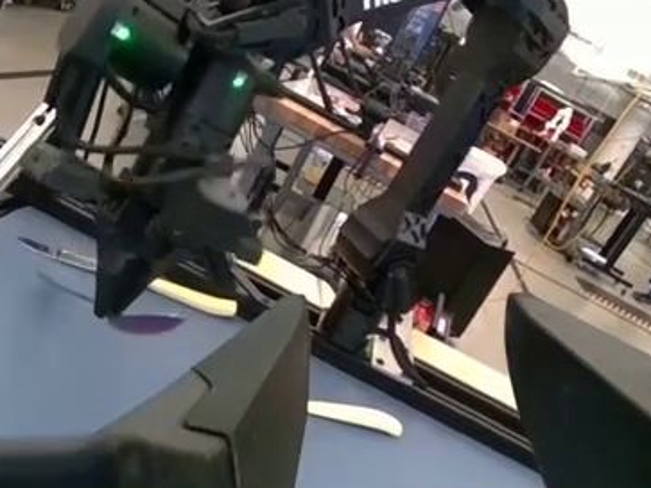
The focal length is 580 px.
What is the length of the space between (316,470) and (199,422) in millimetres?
437

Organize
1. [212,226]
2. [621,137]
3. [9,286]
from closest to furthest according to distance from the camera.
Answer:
[212,226]
[9,286]
[621,137]

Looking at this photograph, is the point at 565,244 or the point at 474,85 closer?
the point at 474,85

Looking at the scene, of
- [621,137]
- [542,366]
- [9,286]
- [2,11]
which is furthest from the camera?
[621,137]

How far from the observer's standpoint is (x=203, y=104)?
0.378m

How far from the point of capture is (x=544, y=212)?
5.108m

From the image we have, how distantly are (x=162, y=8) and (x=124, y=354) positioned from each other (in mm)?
277

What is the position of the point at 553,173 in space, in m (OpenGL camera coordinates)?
(2.016, 0.629, -5.068)

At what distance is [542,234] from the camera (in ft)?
16.828

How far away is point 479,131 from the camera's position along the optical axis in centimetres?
53.3

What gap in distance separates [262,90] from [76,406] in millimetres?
256

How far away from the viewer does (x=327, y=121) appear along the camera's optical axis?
195.8cm

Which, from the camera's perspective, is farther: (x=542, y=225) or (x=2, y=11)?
(x=542, y=225)

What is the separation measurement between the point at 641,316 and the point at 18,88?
15.558 ft

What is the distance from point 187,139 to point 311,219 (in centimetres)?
270.1

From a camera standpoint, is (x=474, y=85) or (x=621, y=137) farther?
(x=621, y=137)

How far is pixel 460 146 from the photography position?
536mm

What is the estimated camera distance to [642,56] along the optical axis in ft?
15.557

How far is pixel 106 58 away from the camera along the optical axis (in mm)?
351

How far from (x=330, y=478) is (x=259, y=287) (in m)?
0.244

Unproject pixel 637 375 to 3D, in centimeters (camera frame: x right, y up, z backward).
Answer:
(3.9, -1.6, -7.2)

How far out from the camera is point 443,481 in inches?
20.75

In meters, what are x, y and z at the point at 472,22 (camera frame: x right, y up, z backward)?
(0.132, 0.199, -0.512)
